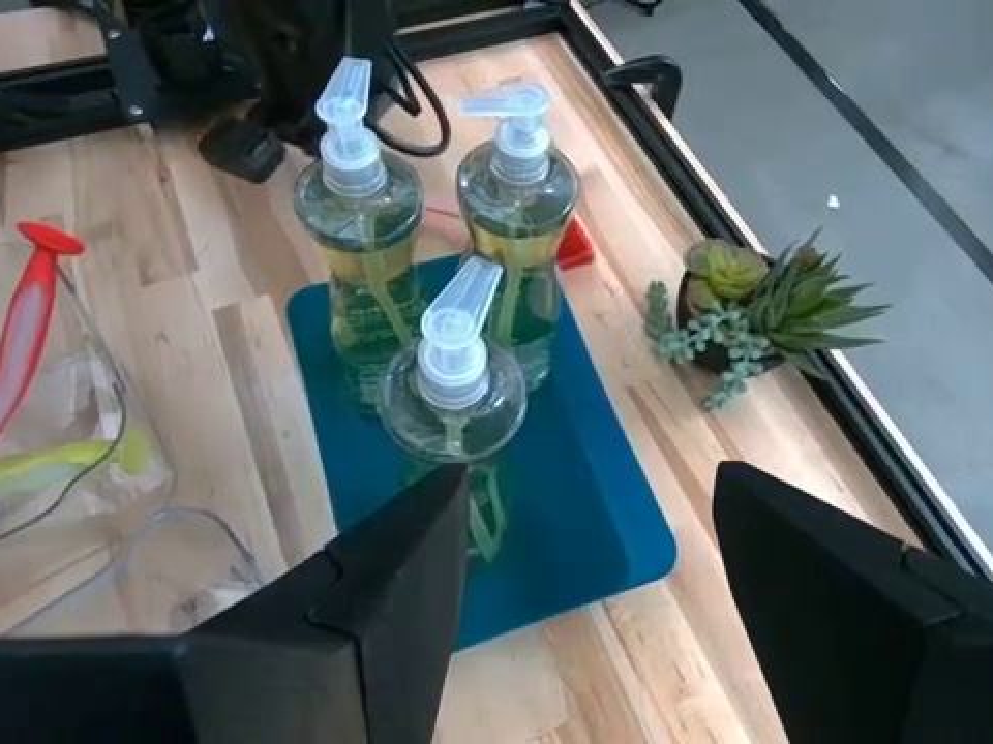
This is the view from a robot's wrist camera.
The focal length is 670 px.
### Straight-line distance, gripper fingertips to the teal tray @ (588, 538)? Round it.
36 centimeters

